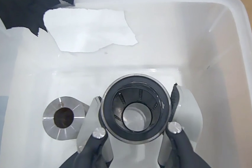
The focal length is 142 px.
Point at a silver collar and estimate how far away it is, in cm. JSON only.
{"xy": [63, 117], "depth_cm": 12.4}
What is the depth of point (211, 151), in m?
0.124
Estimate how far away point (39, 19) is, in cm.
10.6
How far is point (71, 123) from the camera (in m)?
0.124
